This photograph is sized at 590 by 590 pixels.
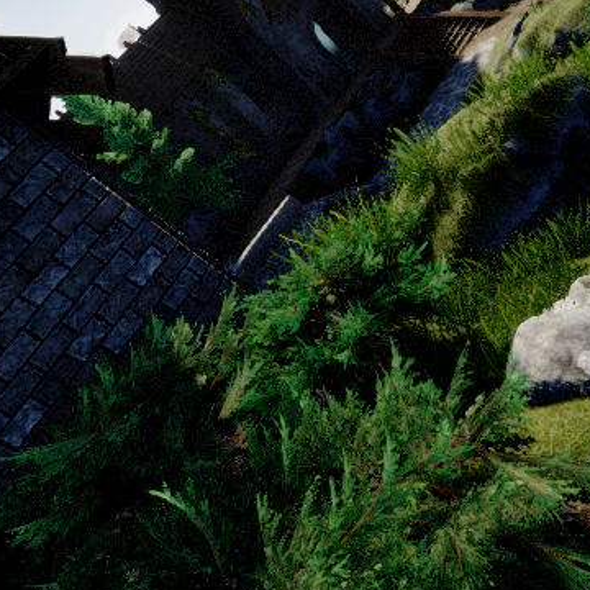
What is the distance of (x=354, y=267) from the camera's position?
12.5 feet

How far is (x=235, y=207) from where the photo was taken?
2389cm

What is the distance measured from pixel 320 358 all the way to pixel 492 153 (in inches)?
159

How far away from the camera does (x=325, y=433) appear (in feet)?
8.95

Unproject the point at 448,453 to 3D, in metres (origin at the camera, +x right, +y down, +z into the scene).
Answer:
(0.63, 0.63, 2.12)

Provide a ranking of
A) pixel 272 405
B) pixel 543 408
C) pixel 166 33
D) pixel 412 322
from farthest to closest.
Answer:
1. pixel 166 33
2. pixel 412 322
3. pixel 272 405
4. pixel 543 408

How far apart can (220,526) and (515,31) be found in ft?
65.5

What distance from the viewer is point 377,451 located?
100 inches

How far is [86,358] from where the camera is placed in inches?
187

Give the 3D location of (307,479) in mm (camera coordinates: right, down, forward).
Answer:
(67, 814, 2407)

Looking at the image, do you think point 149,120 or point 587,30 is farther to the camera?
point 149,120

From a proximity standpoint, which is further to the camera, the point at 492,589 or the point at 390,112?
the point at 390,112

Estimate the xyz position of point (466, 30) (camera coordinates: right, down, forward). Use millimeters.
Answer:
(7912, -12215, 22700)

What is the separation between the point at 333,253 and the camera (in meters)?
3.95

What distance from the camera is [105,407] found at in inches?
139

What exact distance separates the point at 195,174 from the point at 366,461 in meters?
22.3

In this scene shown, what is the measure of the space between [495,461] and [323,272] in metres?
2.25

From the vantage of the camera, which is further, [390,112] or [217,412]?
[390,112]

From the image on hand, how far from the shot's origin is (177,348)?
359 centimetres

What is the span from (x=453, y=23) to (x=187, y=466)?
26.0 metres

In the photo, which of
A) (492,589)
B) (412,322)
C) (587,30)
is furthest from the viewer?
(587,30)

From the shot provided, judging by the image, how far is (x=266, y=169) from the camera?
2772 cm

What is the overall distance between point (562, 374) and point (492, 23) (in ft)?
80.6
